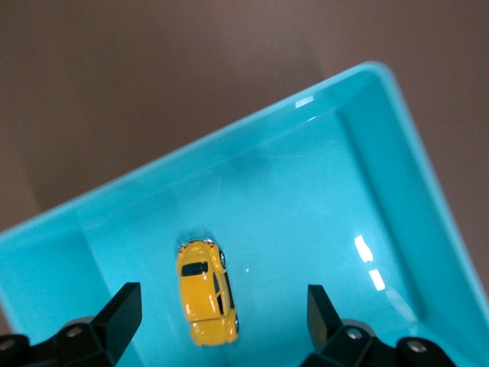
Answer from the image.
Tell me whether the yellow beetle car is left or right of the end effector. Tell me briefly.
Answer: That's left.
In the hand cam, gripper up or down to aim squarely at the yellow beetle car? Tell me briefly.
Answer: That's a move down.
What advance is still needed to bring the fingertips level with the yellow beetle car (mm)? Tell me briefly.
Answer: 101 mm from the fingertips.
